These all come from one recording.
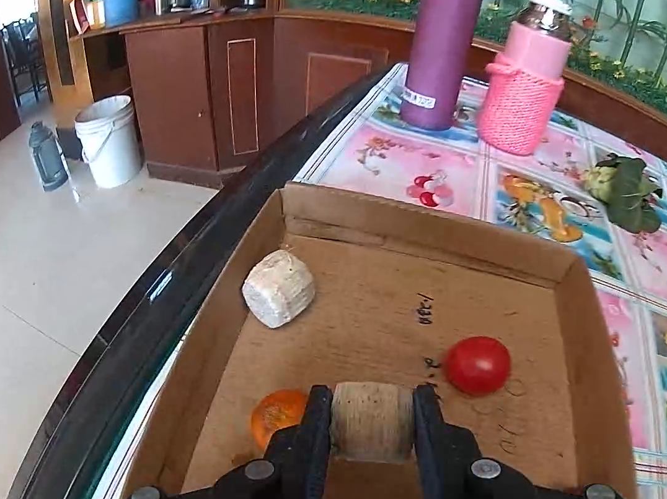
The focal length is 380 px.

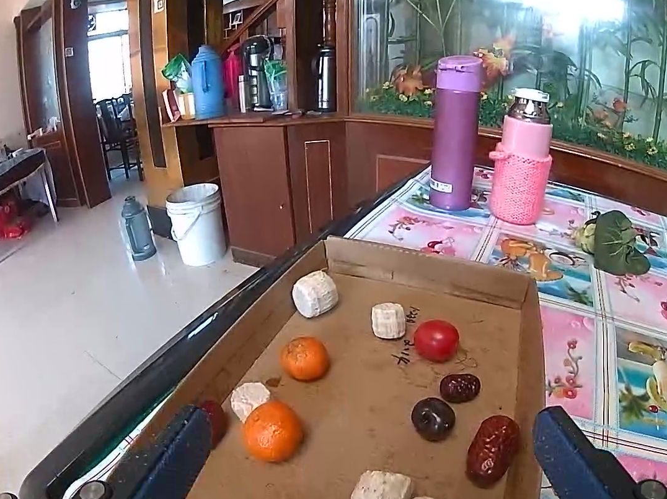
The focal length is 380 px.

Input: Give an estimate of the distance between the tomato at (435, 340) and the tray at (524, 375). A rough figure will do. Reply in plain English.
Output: 0.07 metres or so.
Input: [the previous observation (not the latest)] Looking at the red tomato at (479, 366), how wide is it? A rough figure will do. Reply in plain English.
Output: About 0.03 metres, judging by the image.
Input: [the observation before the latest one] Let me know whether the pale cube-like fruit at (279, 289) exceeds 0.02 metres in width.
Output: yes
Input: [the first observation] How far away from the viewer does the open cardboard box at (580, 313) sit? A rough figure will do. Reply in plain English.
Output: I'd estimate 0.22 metres.
